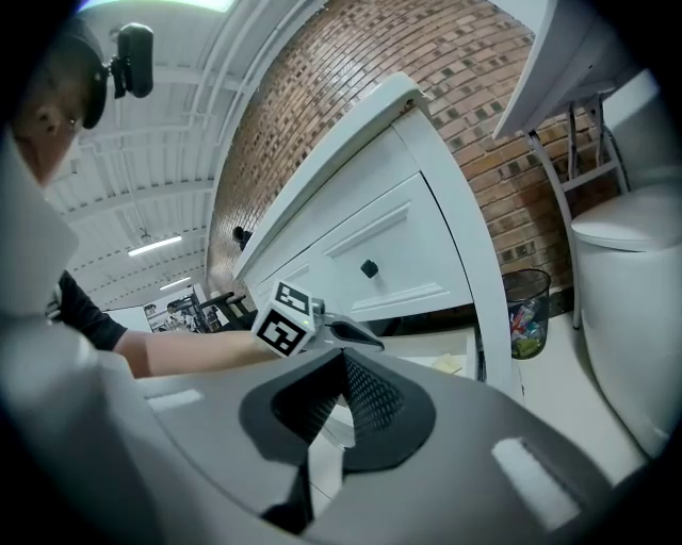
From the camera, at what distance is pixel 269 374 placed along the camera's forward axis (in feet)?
0.20

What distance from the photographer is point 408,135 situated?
0.19m

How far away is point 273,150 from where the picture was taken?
1.05m

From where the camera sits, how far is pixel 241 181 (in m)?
1.50

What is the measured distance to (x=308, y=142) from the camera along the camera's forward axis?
0.84 metres

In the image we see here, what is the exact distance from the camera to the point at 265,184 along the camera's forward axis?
4.044 ft

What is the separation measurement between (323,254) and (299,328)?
0.733 ft

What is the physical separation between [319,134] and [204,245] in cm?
455.7

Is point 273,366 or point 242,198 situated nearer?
point 273,366

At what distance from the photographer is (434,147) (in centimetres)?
17.8

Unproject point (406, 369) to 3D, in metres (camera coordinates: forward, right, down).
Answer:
(0.068, 0.031, 0.049)

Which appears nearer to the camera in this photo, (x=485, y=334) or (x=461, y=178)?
(x=461, y=178)

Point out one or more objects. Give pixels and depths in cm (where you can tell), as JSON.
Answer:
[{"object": "bin", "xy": [524, 301]}, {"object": "drawer", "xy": [453, 344], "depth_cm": 27.5}]

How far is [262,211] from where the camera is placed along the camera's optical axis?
1.37 meters

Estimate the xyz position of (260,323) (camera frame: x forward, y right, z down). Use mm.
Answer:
(186, -103, 66)

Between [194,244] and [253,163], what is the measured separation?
3646 millimetres

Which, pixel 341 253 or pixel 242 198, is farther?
pixel 242 198

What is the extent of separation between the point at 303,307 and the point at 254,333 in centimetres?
7.6
